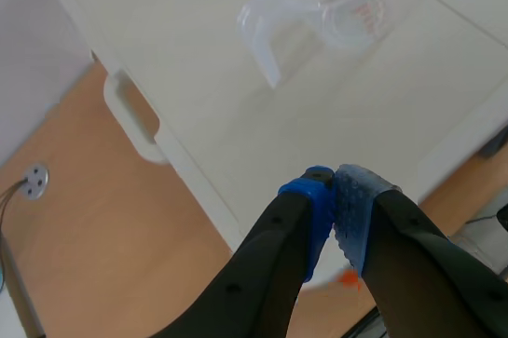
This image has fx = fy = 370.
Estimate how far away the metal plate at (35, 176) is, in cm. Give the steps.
True span ≈ 7.4 cm
Edges: (30, 199), (39, 163)
Apparent span = √((39 − 30)² + (199 − 163)²) = 37 px
Depth = focal length × true span / apparent span = 370 × 7.4 / 37 = 74.0 cm
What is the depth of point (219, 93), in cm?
35.4
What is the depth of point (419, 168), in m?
0.280
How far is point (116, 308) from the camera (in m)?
0.608
